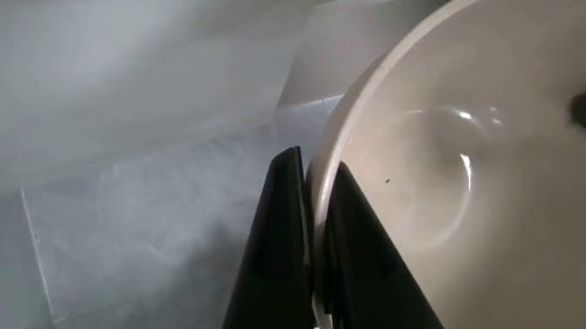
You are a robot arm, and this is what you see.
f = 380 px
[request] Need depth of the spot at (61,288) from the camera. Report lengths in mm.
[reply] About 620 mm.
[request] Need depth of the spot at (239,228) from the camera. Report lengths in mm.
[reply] About 672 mm.
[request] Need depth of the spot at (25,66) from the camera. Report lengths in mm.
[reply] About 232 mm.
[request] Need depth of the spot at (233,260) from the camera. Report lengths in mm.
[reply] About 668 mm.
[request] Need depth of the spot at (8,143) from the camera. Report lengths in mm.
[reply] About 354 mm.
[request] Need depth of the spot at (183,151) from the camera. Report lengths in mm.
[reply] About 655 mm.
